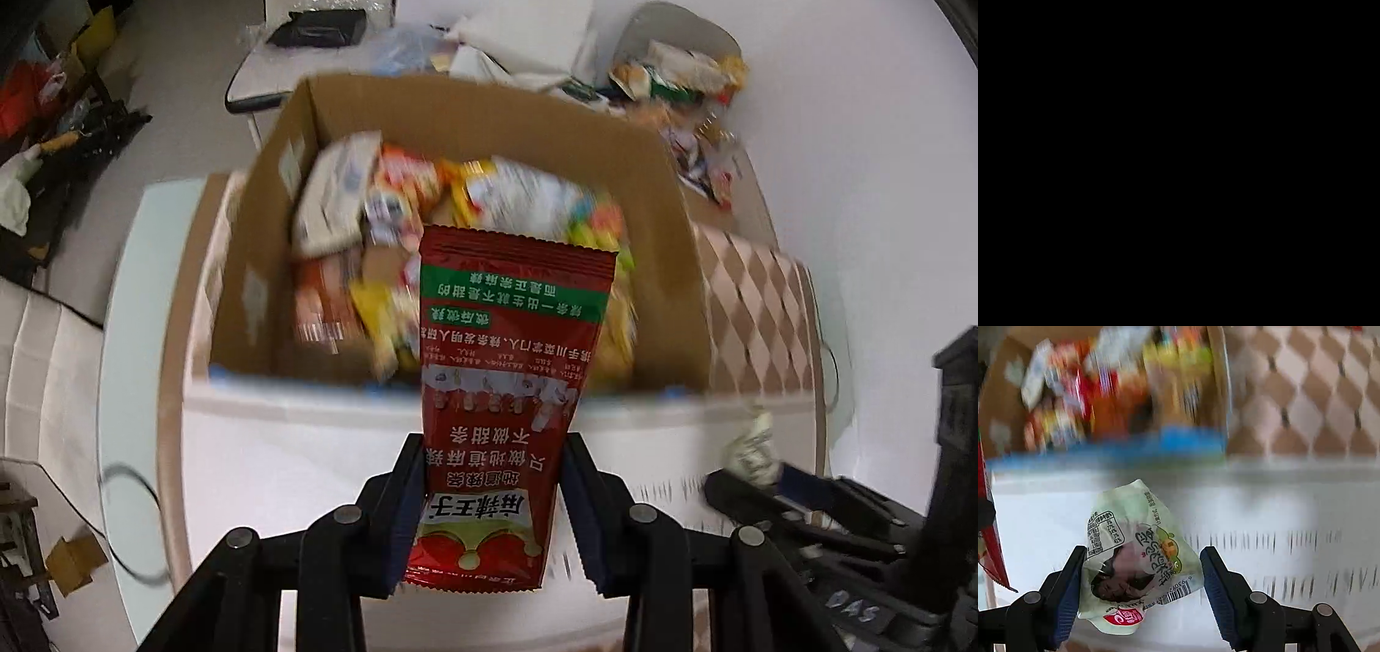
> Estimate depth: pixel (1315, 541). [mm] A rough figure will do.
Approx. 273 millimeters
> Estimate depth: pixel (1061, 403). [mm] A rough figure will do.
Approx. 327 millimeters
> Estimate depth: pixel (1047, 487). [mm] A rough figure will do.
Approx. 365 millimeters
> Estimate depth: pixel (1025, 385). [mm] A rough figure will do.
Approx. 343 millimeters
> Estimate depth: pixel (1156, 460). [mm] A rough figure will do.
Approx. 329 millimeters
